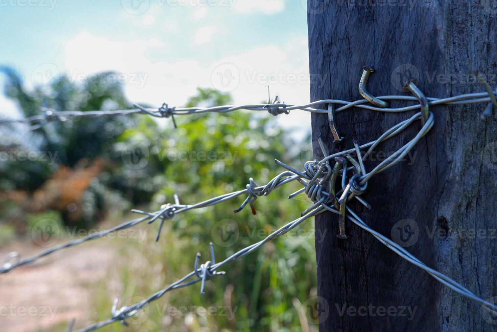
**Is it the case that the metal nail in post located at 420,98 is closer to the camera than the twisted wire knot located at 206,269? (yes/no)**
yes

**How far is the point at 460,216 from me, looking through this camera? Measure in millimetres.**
210 mm

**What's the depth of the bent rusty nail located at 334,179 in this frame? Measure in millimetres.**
230 mm

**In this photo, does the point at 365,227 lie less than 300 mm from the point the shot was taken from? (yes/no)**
yes

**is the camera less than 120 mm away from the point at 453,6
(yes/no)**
no

